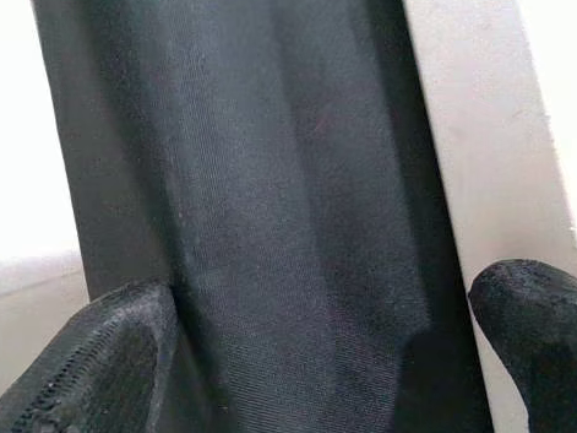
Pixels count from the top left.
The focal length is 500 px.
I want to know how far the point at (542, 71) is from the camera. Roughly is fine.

Maybe 99 millimetres.

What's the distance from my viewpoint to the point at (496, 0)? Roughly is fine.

106 millimetres from the camera.

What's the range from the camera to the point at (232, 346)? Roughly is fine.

Close to 98 millimetres.

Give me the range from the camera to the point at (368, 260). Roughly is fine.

Somewhere near 112 millimetres.

